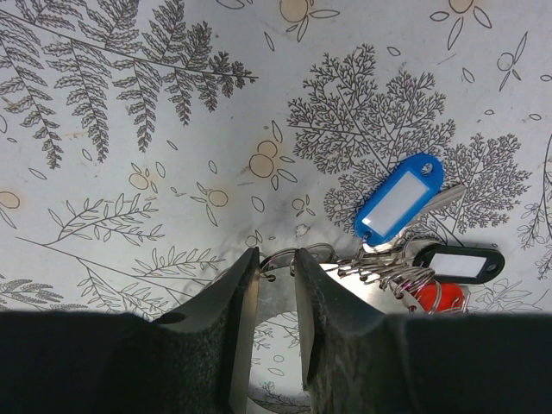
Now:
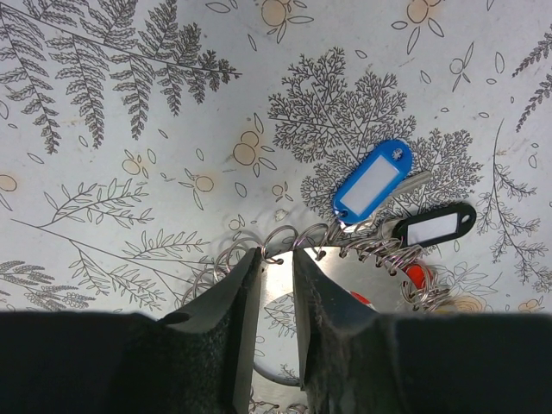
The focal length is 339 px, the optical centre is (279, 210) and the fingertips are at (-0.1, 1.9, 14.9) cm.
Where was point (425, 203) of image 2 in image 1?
[463, 216]
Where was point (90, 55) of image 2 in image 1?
[91, 61]
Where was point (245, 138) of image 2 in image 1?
[262, 148]
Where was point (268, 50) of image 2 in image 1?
[288, 50]
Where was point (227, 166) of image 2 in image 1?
[242, 178]
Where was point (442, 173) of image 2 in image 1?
[483, 183]
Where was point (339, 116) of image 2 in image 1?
[367, 122]
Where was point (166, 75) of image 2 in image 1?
[174, 81]
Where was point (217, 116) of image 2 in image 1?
[231, 124]
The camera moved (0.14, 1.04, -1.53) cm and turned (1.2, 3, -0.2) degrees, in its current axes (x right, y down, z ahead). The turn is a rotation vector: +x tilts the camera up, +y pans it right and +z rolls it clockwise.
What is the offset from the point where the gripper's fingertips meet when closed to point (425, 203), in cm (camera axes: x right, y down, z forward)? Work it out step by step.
Match in image 1: (463, 216)
Lens distortion: small
With the camera's turn undone = (463, 216) rotated by (-1.2, -3, 0.2) degrees = (441, 223)
Disparity in y = 223 - 203 = 20 px
Pixels from centre = 223 - 210 = 13 px
Depth = (focal length * move down - pixels from centre * move ahead) / disparity = (339 * 1.04 - 13 * (-1.53)) / 20 = (352.56 - (-19.89)) / 20 = 372.45 / 20 = 18.6 cm
Right of the camera = (x - centre x) * depth / focal length = (425 - 279) * 18.6 / 339 = 8.0 cm
Down from the camera = (y - centre y) * depth / focal length = (203 - 210) * 18.6 / 339 = -0.4 cm
From the fingertips = (right, down, depth) - fingertips = (8.0, -0.4, 18.6) - (-0.1, 1.9, 14.9) = (8.1, -2.3, 3.7) cm
If I closed now, would that point be between the fingertips? no
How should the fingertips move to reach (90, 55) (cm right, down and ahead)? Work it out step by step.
Match in image 1: (91, 61)
Lens distortion: small
With the camera's turn undone = (91, 61) rotated by (-1.2, -3, 0.2) degrees = (69, 64)
Disparity in x = 69 - 90 = -21 px
Pixels from centre = 69 - 279 = -210 px
Depth = (focal length * move right - pixels from centre * move ahead) / disparity = (339 * 0.14 - (-210) * (-1.53)) / (-21) = (47.46 - 321.3) / (-21) = -273.84 / (-21) = 13.0 cm
Right of the camera = (x - centre x) * depth / focal length = (90 - 279) * 13.0 / 339 = -7.2 cm
Down from the camera = (y - centre y) * depth / focal length = (55 - 210) * 13.0 / 339 = -5.9 cm
From the fingertips = (right, down, depth) - fingertips = (-7.2, -5.9, 13.0) - (-0.1, 1.9, 14.9) = (-7.1, -7.8, -1.9) cm
If I closed now, would that point be between the fingertips? no
